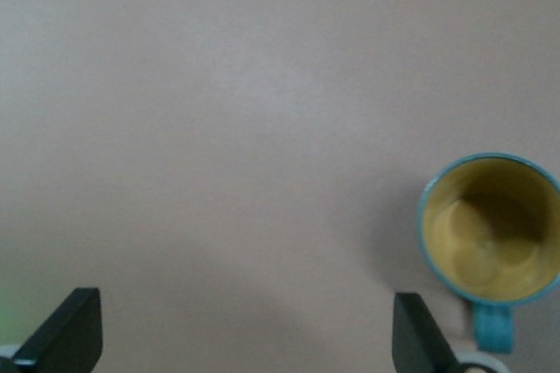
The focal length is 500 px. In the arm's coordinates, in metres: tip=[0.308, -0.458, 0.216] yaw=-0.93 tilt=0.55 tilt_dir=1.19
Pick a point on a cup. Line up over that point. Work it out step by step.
Cup: pixel (496, 231)
Spot straight below the gripper: (362, 321)
Offset right in the image ≈ 0.102 m
Offset up in the image ≈ 0.058 m
Image right, in the arm's axes = (cos(yaw), sin(yaw)) = (cos(-0.93), sin(-0.93)) = (0.598, -0.802)
Image up, in the arm's axes = (-sin(yaw), cos(yaw)) = (0.802, 0.598)
Move = offset right * image right + offset up * image up = 0.102 * (0.598, -0.802) + 0.058 * (0.802, 0.598) = (0.108, -0.047) m
Target = tip + move = (0.308, -0.458) + (0.108, -0.047) = (0.416, -0.505) m
Distance to move = sqrt(0.108^2 + (-0.047)^2) = 0.118 m
Lined up before the move (within 0.02 m)? 0.118 >= 0.02, so no
